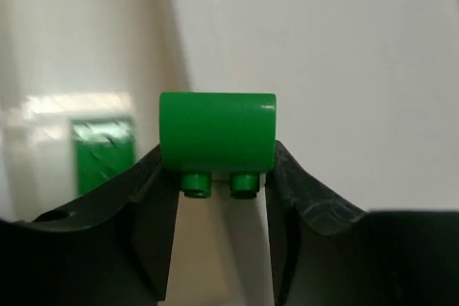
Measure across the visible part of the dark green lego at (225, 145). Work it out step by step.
Real size: about 3.2 cm
Edge pixels: (161, 144), (275, 146)
Size in pixels = sqrt((275 - 161)^2 + (146 - 144)^2) = 114 px
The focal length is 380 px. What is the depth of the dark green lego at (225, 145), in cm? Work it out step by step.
Distance = focal length * real size / size in pixels = 380 * 3.2 / 114 = 10.7 cm
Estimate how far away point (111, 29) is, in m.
0.223
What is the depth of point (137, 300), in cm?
8.5
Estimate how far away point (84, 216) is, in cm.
7.4
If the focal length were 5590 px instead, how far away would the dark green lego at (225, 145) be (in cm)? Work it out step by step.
Distance = focal length * real size / size in pixels = 5590 * 3.2 / 114 = 156.9 cm
